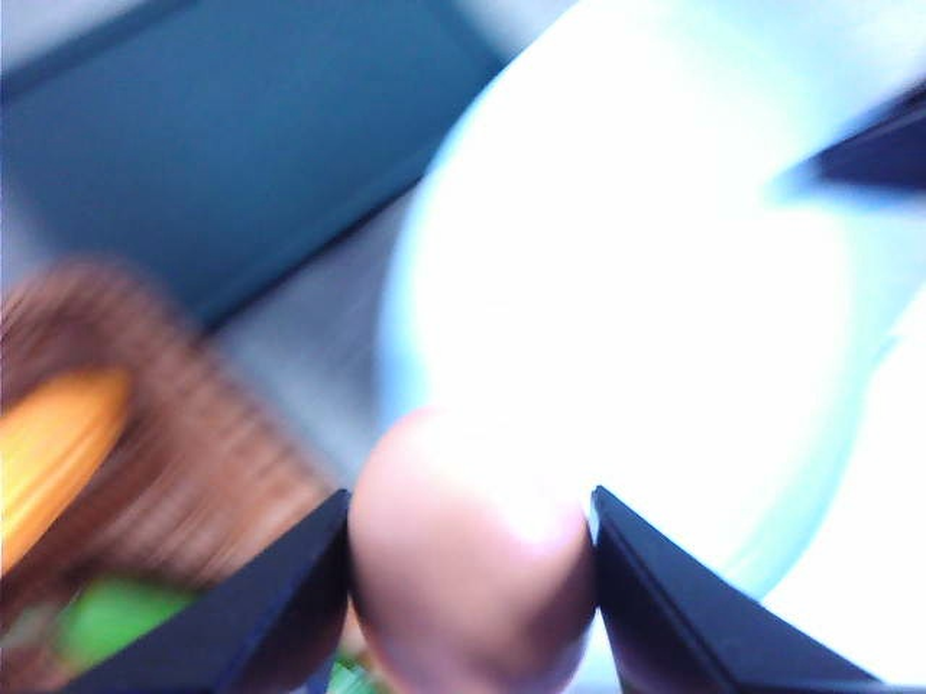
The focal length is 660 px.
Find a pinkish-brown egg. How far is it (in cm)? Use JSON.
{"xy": [470, 550], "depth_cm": 8.9}
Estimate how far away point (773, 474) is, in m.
0.223
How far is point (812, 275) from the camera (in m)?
0.238
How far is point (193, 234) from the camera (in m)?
0.329
